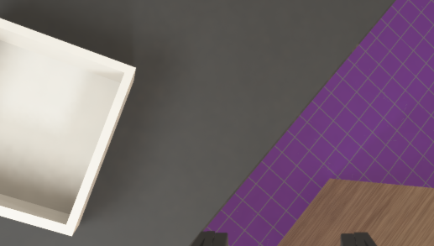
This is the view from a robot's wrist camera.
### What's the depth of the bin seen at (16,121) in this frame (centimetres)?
about 43.3 centimetres

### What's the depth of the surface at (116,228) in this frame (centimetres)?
about 44.4 centimetres

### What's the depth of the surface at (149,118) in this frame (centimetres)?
about 45.4 centimetres

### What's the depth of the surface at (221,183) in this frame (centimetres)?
about 46.0 centimetres

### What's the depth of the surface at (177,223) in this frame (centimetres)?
about 45.2 centimetres

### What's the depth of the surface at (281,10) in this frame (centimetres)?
about 48.0 centimetres

